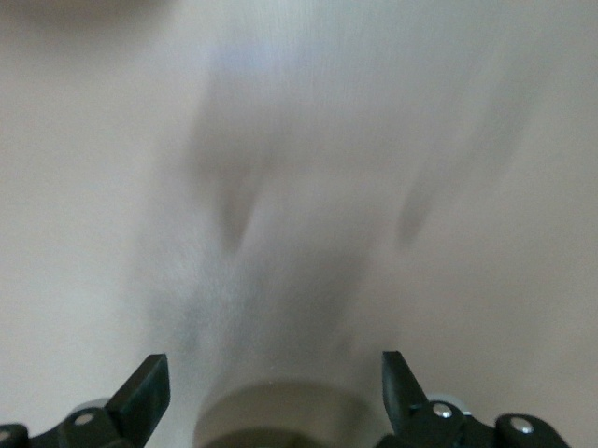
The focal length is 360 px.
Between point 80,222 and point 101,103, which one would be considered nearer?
point 101,103

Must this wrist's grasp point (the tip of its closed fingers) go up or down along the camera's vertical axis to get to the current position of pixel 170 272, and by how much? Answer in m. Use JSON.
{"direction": "up", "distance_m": 0.034}

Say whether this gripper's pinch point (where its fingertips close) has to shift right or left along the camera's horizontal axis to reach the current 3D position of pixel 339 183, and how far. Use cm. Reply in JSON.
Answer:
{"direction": "right", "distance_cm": 3.1}

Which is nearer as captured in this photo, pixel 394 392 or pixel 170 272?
pixel 394 392

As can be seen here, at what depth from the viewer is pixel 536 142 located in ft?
0.598

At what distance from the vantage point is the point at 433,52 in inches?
6.61

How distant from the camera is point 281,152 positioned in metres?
0.181

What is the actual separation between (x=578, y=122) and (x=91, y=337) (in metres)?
0.293

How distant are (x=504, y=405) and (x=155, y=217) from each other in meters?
0.251

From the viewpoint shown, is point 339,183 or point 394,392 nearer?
point 394,392

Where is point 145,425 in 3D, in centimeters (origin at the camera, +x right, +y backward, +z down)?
(-5.4, -12.5, 7.0)

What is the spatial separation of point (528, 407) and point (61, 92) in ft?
1.083

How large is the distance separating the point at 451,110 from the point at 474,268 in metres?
0.089

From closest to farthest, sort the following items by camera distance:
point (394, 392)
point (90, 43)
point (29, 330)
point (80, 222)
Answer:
1. point (394, 392)
2. point (90, 43)
3. point (80, 222)
4. point (29, 330)

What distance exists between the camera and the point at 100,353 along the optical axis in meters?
0.220

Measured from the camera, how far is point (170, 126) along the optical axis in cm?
17.6

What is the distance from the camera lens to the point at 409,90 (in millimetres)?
173

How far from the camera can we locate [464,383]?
0.764ft

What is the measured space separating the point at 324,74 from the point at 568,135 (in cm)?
12.8

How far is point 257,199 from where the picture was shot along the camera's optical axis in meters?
0.189

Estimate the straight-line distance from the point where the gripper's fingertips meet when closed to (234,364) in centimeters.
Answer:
7.3

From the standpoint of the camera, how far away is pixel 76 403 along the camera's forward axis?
23.2cm

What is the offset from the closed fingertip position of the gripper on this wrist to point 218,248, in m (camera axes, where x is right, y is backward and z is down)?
(-0.035, -0.034, -0.047)

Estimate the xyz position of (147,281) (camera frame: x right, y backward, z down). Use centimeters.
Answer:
(-8.7, -20.4, 3.2)

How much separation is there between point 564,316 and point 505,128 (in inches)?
4.93

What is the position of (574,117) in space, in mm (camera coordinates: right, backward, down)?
(136, -179, -54)

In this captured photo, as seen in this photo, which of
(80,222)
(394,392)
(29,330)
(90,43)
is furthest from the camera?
(29,330)
